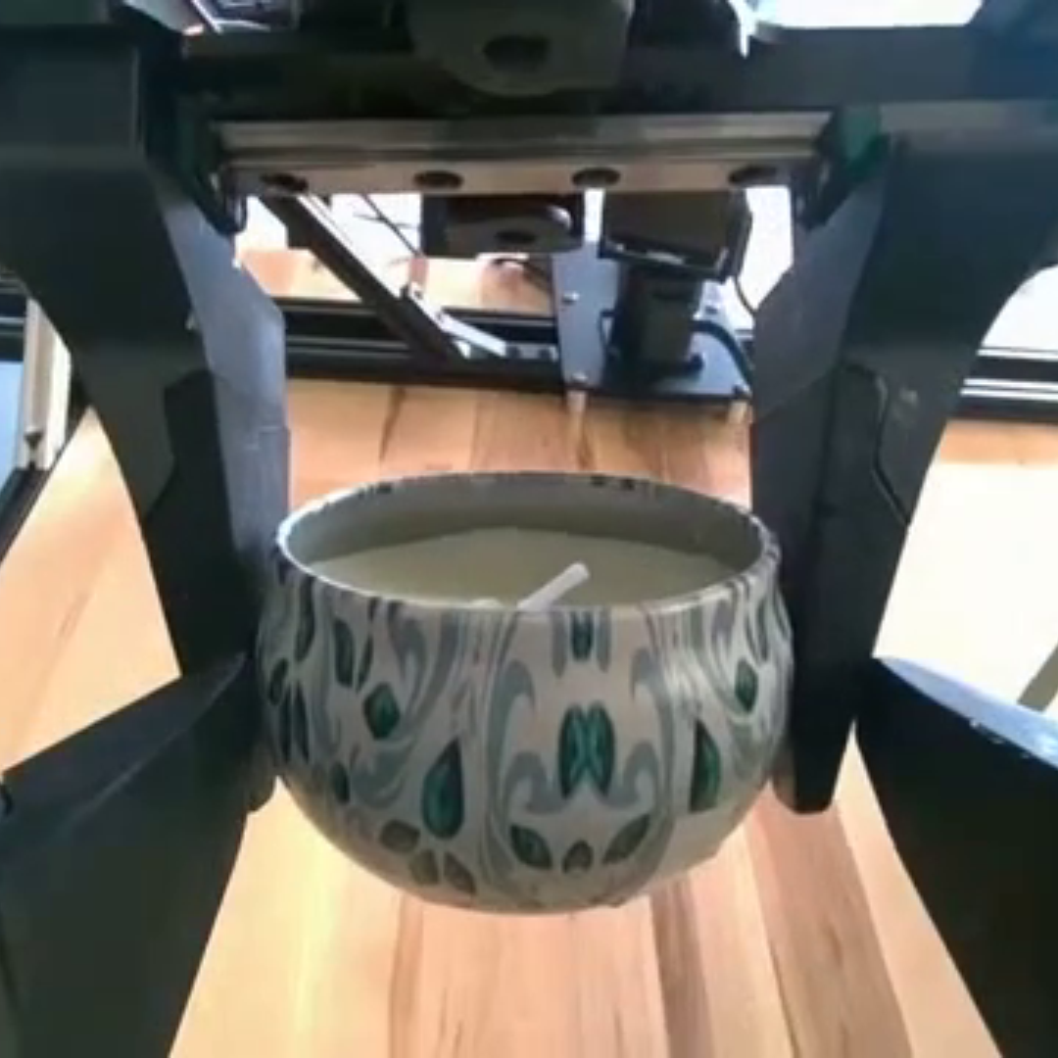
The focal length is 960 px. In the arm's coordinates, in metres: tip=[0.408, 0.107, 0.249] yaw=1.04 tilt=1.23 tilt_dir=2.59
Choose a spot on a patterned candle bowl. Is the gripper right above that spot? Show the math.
Patterned candle bowl: at (530, 706)
Going straight down, the gripper lands: below the image
Error right in the image ≈ -0.008 m
Error up in the image ≈ -0.016 m (measured parallel to the ground, though from here the point appears above the landing spot)
Image right, in the arm's axes = (cos(yaw), sin(yaw)) = (cos(1.04), sin(1.04)) = (0.506, 0.862)
Image up, in the arm's axes = (-sin(yaw), cos(yaw)) = (-0.862, 0.506)
Move = error right × image right + error up × image up = -0.008 × (0.506, 0.862) + (-0.016) × (-0.862, 0.506) = (0.010, -0.015) m
Target = tip + move = (0.408, 0.107) + (0.010, -0.015) = (0.418, 0.092) m
Length of the move = √(0.010² + (-0.015)²) = 0.018 m
Lined up (within 0.02 m)? 0.018 < 0.02, so yes
